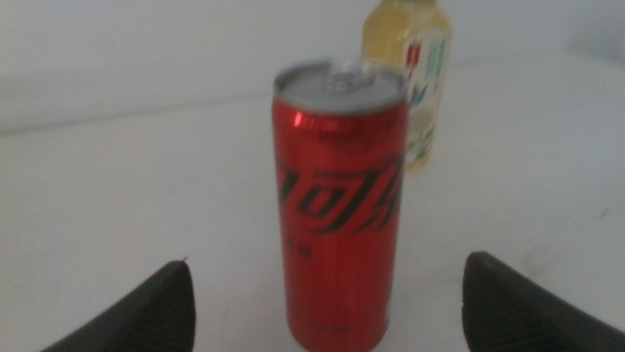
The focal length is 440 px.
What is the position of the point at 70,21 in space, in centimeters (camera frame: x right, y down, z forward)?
(-24.1, -15.3, 43.3)

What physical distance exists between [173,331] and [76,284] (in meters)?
0.217

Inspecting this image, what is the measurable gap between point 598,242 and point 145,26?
1.492 feet

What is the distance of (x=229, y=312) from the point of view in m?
0.263

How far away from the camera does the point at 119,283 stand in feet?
0.926

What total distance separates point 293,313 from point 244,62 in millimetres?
371

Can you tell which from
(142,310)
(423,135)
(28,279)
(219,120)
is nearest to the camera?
(142,310)

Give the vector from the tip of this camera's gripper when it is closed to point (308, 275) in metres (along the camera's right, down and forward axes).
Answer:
(-0.008, 0.015, 0.078)

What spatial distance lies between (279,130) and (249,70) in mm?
392

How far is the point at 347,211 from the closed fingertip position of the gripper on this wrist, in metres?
0.055

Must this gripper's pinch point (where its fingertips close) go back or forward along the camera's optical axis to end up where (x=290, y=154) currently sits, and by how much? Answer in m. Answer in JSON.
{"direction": "forward", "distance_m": 0.046}

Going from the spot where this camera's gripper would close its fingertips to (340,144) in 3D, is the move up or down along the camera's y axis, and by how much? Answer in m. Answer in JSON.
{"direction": "up", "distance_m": 0.041}

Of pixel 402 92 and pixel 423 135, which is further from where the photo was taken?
pixel 423 135

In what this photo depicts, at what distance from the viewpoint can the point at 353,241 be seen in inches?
7.10

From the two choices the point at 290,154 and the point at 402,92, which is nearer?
the point at 290,154

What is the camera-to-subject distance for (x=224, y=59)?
0.514 metres

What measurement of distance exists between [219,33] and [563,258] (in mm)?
402

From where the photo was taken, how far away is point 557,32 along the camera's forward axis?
709 mm

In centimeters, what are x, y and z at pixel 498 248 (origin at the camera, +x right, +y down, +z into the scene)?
(12.8, 5.0, 31.2)

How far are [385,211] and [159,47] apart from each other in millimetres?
387

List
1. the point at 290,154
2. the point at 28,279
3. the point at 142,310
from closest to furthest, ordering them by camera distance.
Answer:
the point at 142,310 < the point at 290,154 < the point at 28,279

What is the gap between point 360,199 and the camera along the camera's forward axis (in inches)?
6.69

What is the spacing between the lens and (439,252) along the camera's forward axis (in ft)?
1.014

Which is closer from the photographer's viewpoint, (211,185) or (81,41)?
(211,185)

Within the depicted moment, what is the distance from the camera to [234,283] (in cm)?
28.3

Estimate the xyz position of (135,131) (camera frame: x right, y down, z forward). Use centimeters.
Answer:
(-19.0, -4.9, 46.4)

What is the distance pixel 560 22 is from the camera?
70.0 centimetres
